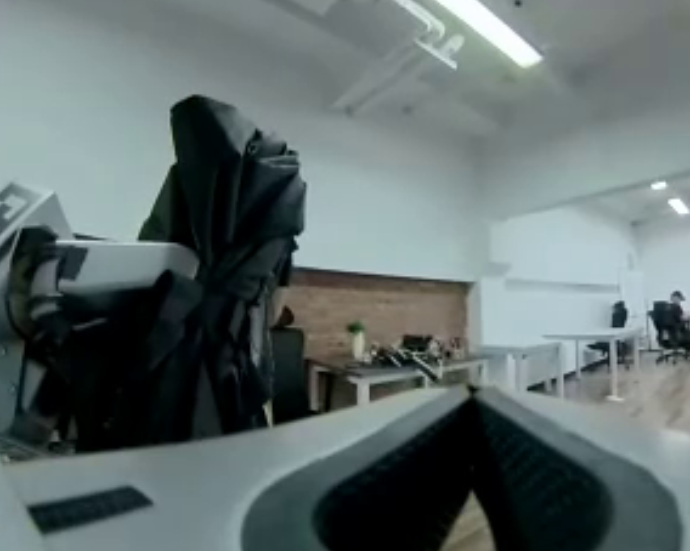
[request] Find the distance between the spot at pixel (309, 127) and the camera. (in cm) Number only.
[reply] 300.2
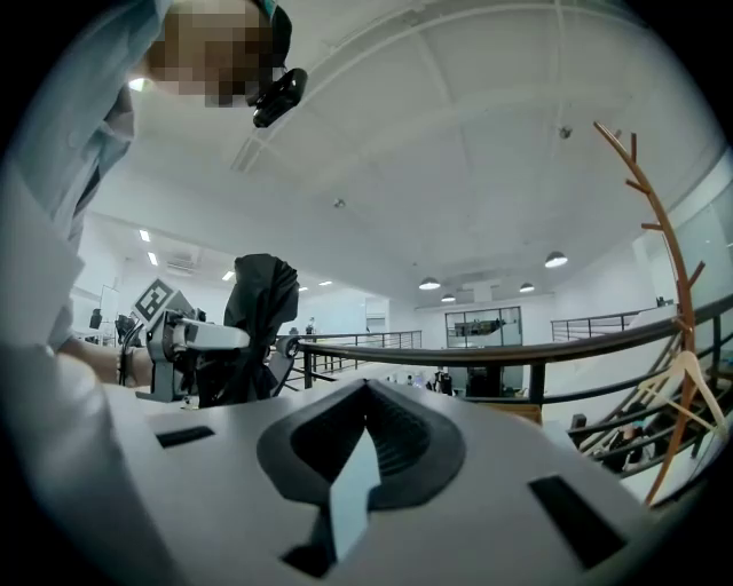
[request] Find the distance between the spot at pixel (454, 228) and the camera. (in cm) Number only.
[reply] 402.4
